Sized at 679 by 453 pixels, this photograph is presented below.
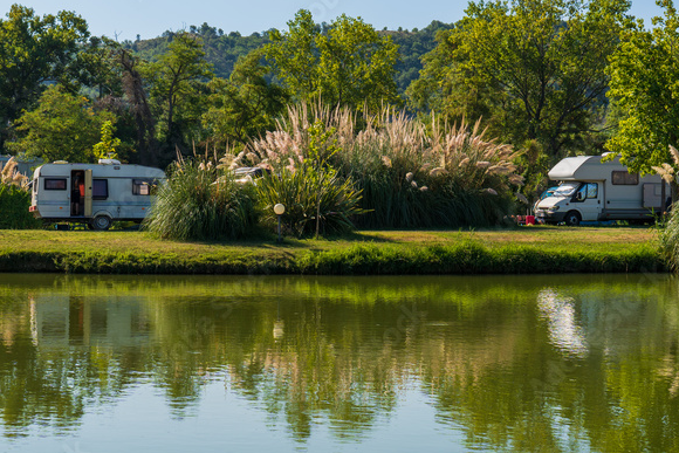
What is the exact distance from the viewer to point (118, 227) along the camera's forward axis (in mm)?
33181

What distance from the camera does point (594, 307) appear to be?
57.5 feet

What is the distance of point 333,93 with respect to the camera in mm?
50624

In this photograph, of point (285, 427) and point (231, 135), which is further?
point (231, 135)

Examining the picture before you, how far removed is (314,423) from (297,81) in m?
43.7

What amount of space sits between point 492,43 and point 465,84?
2770mm

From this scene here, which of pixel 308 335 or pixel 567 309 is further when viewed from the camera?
pixel 567 309

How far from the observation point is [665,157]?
112ft

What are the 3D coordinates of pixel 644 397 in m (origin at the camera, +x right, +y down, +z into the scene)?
(3.02, 1.69, 10.48)

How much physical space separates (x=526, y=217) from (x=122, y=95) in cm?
3479

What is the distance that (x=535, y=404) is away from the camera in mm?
9993

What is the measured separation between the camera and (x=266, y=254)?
21889 mm

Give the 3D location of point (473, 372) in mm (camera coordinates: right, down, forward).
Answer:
(1470, 1608, 11482)

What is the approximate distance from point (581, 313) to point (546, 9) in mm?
36053

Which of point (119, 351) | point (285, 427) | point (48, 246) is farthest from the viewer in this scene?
point (48, 246)

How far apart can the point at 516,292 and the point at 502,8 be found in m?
34.2

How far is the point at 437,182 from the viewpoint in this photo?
28559 mm

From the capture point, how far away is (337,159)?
27807 mm

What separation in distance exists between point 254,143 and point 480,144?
6628 millimetres

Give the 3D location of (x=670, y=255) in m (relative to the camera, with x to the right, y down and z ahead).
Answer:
(7.40, 0.64, 23.52)

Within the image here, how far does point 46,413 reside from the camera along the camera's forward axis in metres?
9.16

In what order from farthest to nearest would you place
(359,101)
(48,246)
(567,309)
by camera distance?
(359,101) > (48,246) > (567,309)

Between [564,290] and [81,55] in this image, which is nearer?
[564,290]
